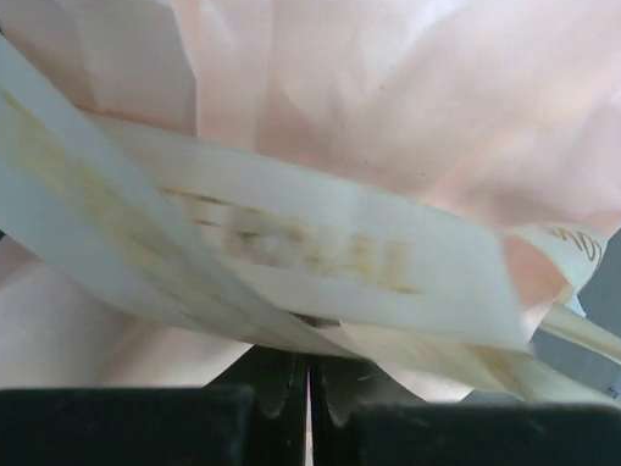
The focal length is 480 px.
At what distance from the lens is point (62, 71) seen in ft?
0.306

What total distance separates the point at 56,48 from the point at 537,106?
132 millimetres

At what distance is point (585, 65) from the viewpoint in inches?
5.77

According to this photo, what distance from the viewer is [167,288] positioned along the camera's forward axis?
0.101 meters

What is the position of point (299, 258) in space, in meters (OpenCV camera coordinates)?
(-0.002, 0.006, 0.106)

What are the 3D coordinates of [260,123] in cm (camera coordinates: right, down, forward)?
(-1.2, -2.7, 11.7)

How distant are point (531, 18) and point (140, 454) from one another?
0.145 m

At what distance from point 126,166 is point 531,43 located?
0.116 meters

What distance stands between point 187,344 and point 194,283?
0.028 meters

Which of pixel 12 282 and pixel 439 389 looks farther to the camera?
pixel 439 389

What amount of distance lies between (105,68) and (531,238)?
0.125m

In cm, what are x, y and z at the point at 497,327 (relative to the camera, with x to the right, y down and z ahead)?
(4.9, 2.5, 12.5)

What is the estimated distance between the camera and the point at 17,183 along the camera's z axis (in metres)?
0.091

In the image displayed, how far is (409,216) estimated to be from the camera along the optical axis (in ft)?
0.383

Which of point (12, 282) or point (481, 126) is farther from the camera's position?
point (481, 126)

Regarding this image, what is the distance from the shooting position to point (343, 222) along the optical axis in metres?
0.109

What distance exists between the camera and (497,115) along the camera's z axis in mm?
145

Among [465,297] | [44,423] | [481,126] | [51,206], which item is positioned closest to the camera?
[44,423]

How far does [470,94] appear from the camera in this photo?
0.138 m

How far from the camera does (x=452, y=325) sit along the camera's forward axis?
0.394ft

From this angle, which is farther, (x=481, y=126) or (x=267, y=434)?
(x=481, y=126)

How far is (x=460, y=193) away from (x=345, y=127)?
0.170ft

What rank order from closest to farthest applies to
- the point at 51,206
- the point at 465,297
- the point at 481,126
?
the point at 51,206 → the point at 465,297 → the point at 481,126
